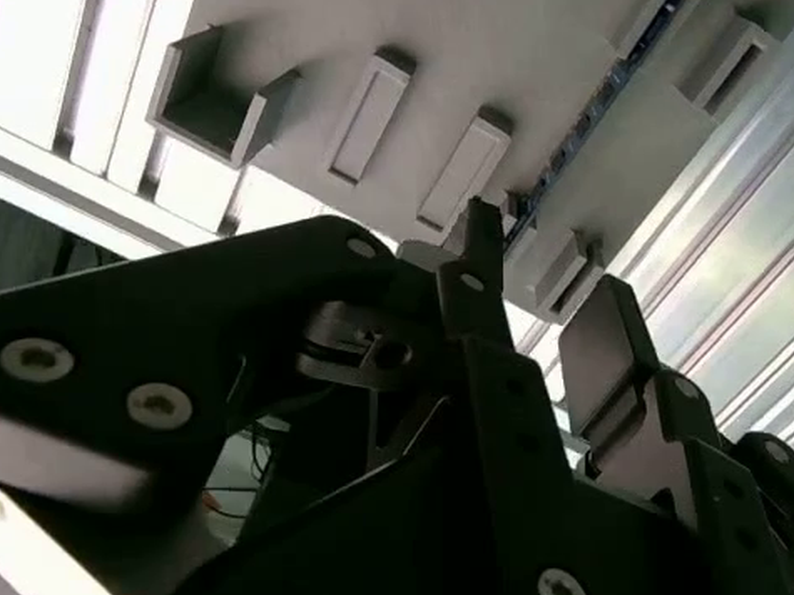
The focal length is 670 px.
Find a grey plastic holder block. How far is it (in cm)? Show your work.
Location: (386, 76)
Opposite edges: (336, 175), (398, 55)
Size in the image = √((398 - 336)² + (175 - 55)²) = 135 px
True size ≈ 5.7 cm
Depth = focal length · true size / size in the image = 670 · 5.7 / 135 = 28.3 cm
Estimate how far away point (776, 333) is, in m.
0.339
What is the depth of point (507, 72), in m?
0.269
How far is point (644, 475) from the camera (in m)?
0.110
